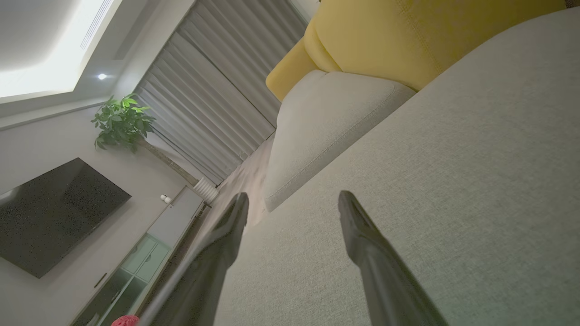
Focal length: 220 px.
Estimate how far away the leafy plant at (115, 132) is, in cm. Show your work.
Actual size: about 79.4 cm
Endpoints: (102, 148), (139, 105)
Size in pixels = sqrt((139 - 102)^2 + (148 - 105)^2) = 57 px
Distance from the camera = focal length * actual size / size in pixels = 220 * 79.4 / 57 = 306.5 cm
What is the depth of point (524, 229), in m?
0.148
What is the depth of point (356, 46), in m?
0.806
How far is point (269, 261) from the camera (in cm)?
34.8
